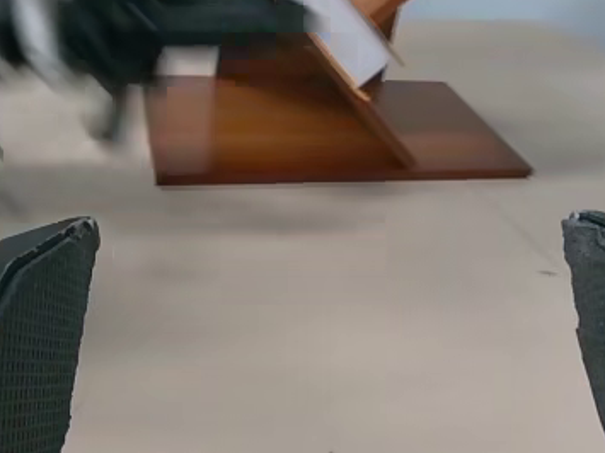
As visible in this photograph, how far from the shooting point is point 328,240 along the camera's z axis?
1.425 feet

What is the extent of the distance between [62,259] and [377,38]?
325 millimetres

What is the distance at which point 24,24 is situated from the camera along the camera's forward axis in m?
0.305

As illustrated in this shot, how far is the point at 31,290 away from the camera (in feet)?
0.256

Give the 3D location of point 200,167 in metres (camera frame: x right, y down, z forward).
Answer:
(-0.072, -0.042, 0.467)

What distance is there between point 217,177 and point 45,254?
0.383 m

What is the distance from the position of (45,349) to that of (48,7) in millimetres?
259

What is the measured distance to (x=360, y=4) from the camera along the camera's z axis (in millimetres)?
444

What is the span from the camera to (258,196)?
46.2 centimetres

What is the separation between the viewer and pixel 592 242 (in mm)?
96

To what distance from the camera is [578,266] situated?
100 mm

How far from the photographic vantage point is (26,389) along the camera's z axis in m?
0.075

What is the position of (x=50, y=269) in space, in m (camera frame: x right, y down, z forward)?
(-0.032, 0.005, 0.084)

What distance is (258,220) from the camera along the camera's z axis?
44.3 centimetres

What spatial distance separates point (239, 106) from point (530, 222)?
0.242 m

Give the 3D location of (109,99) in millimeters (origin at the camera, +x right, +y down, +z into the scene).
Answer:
(-99, -65, 335)
